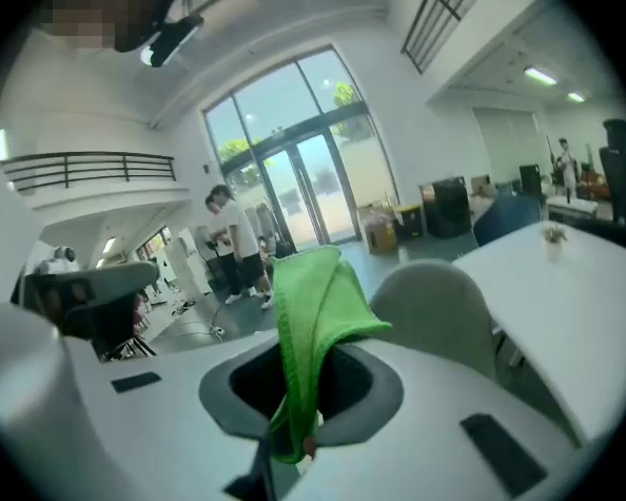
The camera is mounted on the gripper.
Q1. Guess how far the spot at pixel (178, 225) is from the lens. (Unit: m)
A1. roughly 3.28 m

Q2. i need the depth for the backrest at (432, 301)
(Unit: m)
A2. roughly 0.32 m

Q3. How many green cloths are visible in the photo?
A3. One green cloth.

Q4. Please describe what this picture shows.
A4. The picture shows a wide-angle view of a bright, high-ceilinged room with a green cloth at a dark gripper in the foreground, white tables, a chair, several people in the background, and tall windows around a glass entrance.

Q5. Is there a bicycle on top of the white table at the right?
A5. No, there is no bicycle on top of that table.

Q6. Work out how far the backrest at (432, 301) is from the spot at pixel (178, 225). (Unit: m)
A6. roughly 4.81 m

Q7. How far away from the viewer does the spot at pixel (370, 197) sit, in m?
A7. roughly 2.89 m

